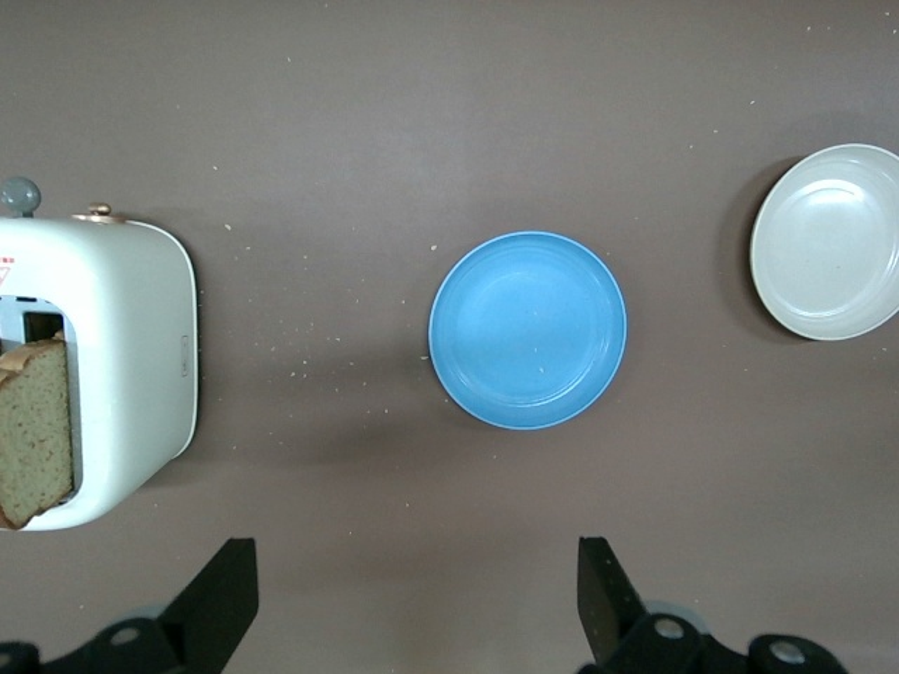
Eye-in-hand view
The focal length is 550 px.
Is a left pan the correct fix for the white toaster being off-centre?
Options: yes | no
yes
If the left and right halves of the photo were swapped, would the white toaster end up in the right half?
Options: no | yes
yes
